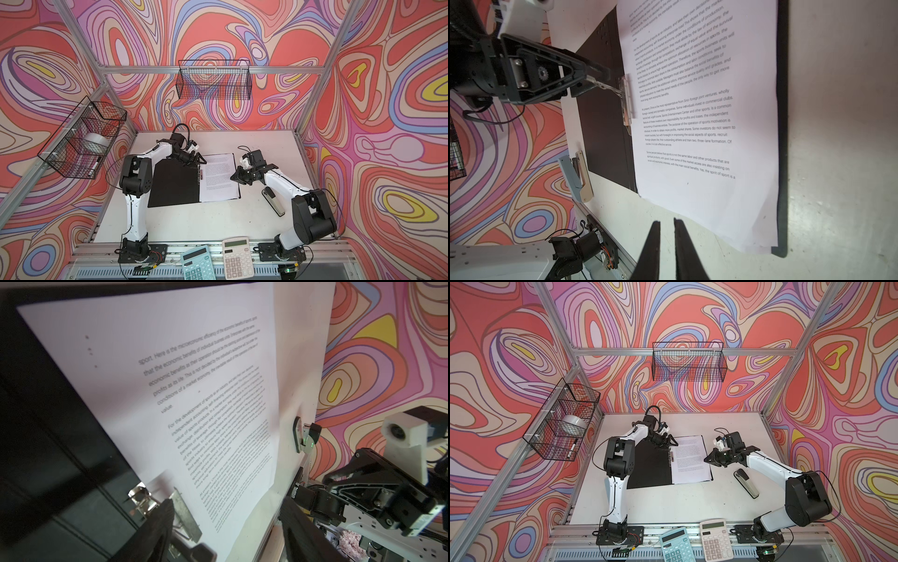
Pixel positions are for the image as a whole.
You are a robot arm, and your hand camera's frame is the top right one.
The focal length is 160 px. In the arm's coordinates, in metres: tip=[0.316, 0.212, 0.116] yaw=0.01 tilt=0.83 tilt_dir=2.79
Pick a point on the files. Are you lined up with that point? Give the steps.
Files: pixel (704, 121)
Spot straight below the gripper: (732, 176)
Offset right in the image ~ -0.034 m
Offset up in the image ~ 0.051 m
Image right, in the arm's axes = (cos(yaw), sin(yaw)) = (cos(0.01), sin(0.01)) = (1.000, 0.010)
Image up, in the arm's axes = (-sin(yaw), cos(yaw)) = (-0.010, 1.000)
Move = offset right * image right + offset up * image up = -0.034 * (1.000, 0.010) + 0.051 * (-0.010, 1.000) = (-0.035, 0.051) m
New position = tip + move = (0.316, 0.212) + (-0.035, 0.051) = (0.281, 0.263) m
Distance to move = sqrt((-0.035)**2 + 0.051**2) = 0.062 m
Lined up (within 0.02 m)? 0.062 >= 0.02, so no
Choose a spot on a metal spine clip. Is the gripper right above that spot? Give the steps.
Metal spine clip: pixel (626, 104)
Spot straight below the gripper: (732, 176)
Offset right in the image ~ -0.185 m
Offset up in the image ~ 0.070 m
Image right, in the arm's axes = (cos(yaw), sin(yaw)) = (cos(0.01), sin(0.01)) = (1.000, 0.010)
Image up, in the arm's axes = (-sin(yaw), cos(yaw)) = (-0.010, 1.000)
Move = offset right * image right + offset up * image up = -0.185 * (1.000, 0.010) + 0.070 * (-0.010, 1.000) = (-0.186, 0.068) m
New position = tip + move = (0.316, 0.212) + (-0.186, 0.068) = (0.130, 0.280) m
Distance to move = sqrt((-0.186)**2 + 0.068**2) = 0.198 m
Lined up (within 0.02 m)? 0.198 >= 0.02, so no
